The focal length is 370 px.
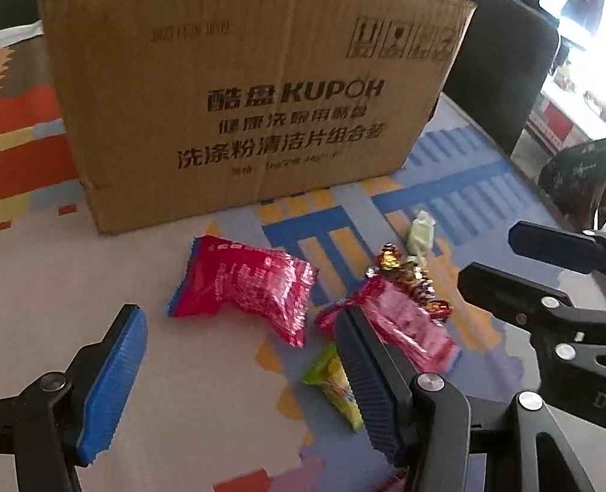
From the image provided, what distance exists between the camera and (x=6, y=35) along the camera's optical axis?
33.6 centimetres

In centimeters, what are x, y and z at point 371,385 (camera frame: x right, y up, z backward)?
(1.8, -3.6, -8.8)

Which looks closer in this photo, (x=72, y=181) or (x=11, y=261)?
(x=11, y=261)

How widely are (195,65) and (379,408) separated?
0.461 feet

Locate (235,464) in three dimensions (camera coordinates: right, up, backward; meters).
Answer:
(-0.027, -0.104, -0.149)

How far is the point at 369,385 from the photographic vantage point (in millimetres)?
89

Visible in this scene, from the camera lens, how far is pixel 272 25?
5.24 inches

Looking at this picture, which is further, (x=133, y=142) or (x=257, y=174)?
(x=257, y=174)

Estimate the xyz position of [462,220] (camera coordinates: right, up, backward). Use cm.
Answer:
(12.9, 1.8, -27.6)

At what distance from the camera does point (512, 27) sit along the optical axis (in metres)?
0.539

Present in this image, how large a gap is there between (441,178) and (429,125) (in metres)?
0.082

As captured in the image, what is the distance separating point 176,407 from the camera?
0.517ft

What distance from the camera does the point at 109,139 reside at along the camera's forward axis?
0.470 feet

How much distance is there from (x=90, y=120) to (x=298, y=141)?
0.373ft

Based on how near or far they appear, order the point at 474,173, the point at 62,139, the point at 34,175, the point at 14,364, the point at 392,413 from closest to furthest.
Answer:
1. the point at 392,413
2. the point at 14,364
3. the point at 34,175
4. the point at 62,139
5. the point at 474,173

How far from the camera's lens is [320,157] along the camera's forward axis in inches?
8.85

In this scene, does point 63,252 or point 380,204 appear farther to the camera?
point 380,204

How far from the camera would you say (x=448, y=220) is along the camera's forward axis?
272mm

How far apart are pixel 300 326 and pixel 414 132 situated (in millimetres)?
160

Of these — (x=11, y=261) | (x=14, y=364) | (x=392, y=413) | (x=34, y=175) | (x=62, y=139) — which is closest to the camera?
(x=392, y=413)

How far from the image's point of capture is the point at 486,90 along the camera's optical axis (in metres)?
0.618

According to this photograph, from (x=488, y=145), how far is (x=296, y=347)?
31.0cm

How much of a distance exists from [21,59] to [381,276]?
0.462 meters
